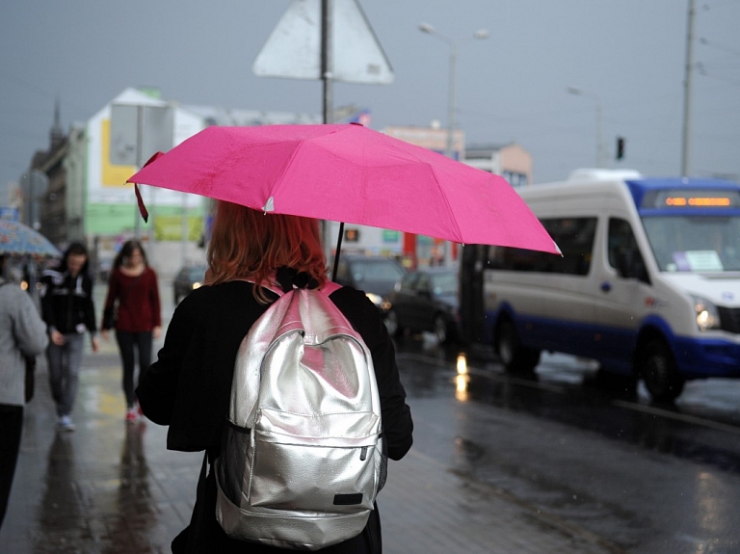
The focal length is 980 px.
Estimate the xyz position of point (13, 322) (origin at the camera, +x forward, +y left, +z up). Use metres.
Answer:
(5.16, 1.89, -0.24)

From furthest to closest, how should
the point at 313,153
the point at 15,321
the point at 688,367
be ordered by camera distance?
1. the point at 688,367
2. the point at 15,321
3. the point at 313,153

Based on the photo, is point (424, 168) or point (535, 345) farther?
point (535, 345)

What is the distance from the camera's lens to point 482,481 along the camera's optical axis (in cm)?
700

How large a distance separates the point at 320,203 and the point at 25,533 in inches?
146

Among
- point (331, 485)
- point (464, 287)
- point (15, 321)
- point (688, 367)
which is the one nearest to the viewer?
point (331, 485)

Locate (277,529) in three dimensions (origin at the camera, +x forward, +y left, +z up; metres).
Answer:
(2.15, 0.20, -0.56)

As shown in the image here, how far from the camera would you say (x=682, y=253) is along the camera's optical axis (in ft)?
37.9

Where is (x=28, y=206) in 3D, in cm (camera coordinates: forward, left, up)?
(1539, 538, 111)

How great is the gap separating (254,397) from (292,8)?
4101 mm

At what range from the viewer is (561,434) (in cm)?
916

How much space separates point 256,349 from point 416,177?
2.24 ft

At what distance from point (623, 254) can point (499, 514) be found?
6.45 metres

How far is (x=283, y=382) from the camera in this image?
84.8 inches

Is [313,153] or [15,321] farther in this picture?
[15,321]

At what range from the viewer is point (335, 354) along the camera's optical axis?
222 centimetres

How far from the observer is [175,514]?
5641mm

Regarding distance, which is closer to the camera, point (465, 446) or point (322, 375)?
point (322, 375)

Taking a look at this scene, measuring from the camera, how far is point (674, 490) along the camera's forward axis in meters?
6.89

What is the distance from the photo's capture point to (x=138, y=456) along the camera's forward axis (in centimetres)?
741

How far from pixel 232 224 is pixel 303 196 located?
0.25 m

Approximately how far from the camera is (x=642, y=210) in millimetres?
11898

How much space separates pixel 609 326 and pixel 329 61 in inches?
292
